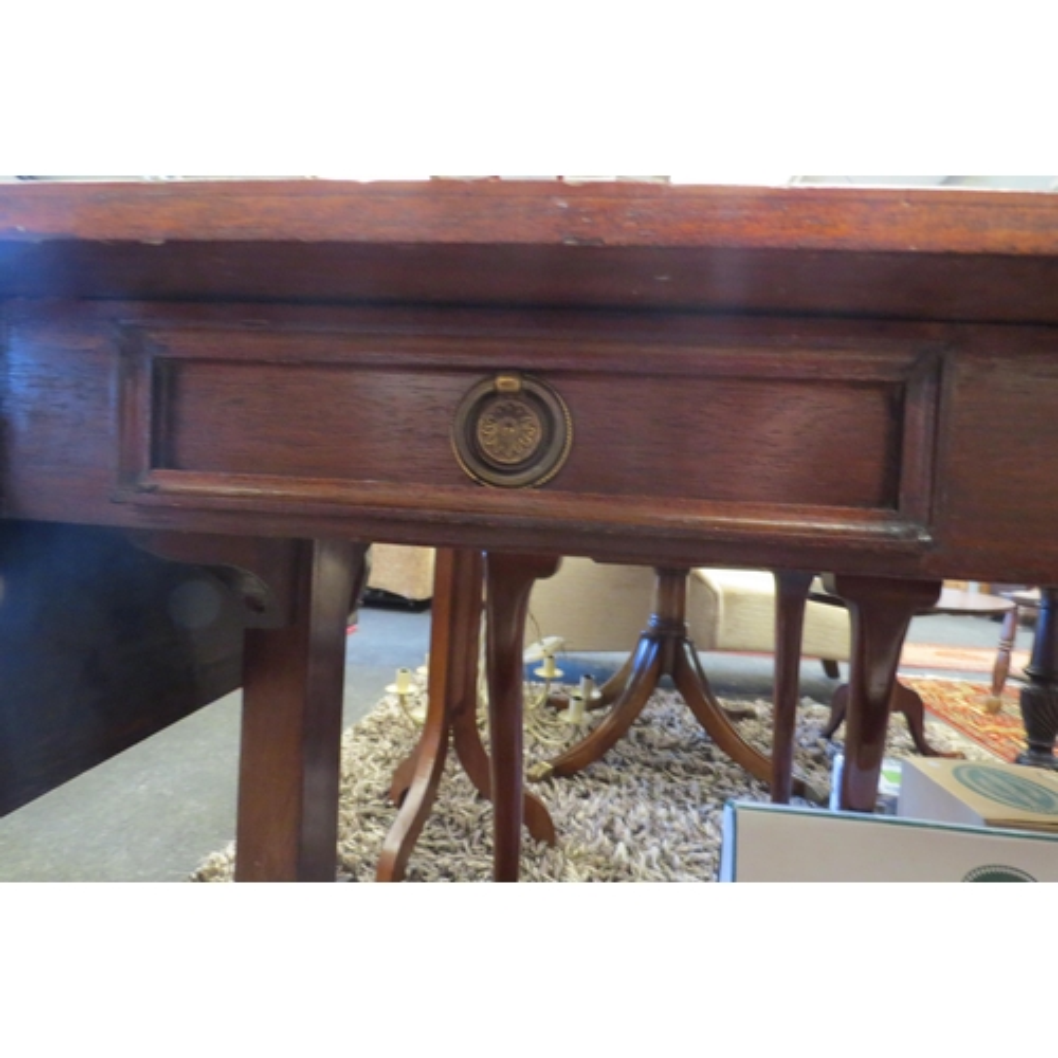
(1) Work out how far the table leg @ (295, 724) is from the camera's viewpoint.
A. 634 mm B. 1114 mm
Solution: A
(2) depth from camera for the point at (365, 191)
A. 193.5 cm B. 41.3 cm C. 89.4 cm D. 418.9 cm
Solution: B
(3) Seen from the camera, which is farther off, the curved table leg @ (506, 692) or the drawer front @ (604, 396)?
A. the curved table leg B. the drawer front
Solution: A
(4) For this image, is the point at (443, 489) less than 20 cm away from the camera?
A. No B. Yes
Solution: A
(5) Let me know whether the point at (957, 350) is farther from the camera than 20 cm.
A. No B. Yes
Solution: B
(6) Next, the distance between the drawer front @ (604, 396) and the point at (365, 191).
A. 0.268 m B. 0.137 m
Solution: B
